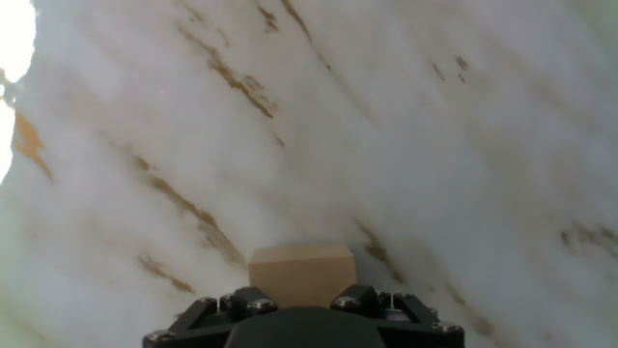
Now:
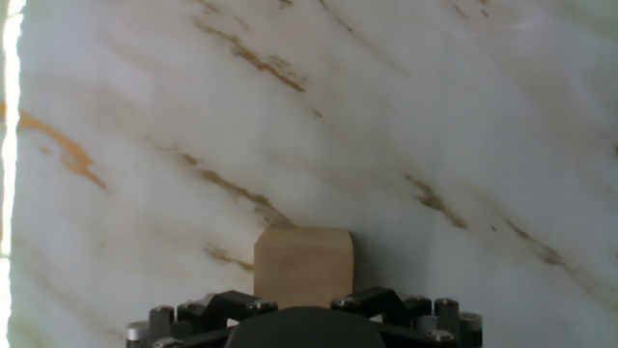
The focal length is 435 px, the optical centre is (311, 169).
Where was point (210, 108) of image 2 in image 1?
[173, 115]
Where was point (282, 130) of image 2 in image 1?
[243, 152]
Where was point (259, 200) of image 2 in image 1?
[204, 218]
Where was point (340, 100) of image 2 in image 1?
[307, 132]
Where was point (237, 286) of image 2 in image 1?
[168, 301]
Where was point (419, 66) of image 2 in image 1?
[390, 115]
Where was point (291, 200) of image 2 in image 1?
[238, 224]
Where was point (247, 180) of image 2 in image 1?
[197, 195]
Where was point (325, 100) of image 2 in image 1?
[292, 129]
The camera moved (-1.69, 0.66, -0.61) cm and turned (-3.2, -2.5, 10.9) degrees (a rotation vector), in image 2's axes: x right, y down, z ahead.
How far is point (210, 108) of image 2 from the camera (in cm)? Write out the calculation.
In image 1: (173, 115)
Lens distortion: small
With the camera's turn undone = (173, 115) rotated by (3.2, 2.5, -10.9) degrees = (183, 116)
Parallax in x = 183 - 210 = -27 px
Pixels from centre = 183 - 311 = -128 px
Depth = (focal length * move right - pixels from centre * move ahead) / parallax = (435 * (-1.69) - (-128) * (-0.61)) / (-27) = (-735.15 - 78.08) / (-27) = -813.23 / (-27) = 30.1 cm
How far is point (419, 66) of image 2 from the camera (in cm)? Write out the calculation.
In image 1: (390, 115)
Lens distortion: small
With the camera's turn undone = (390, 115) rotated by (3.2, 2.5, -10.9) degrees = (396, 74)
Parallax in x = 396 - 419 = -23 px
Pixels from centre = 396 - 311 = 85 px
Depth = (focal length * move right - pixels from centre * move ahead) / parallax = (435 * (-1.69) - 85 * (-0.61)) / (-23) = (-735.15 - (-51.85)) / (-23) = -683.3 / (-23) = 29.7 cm
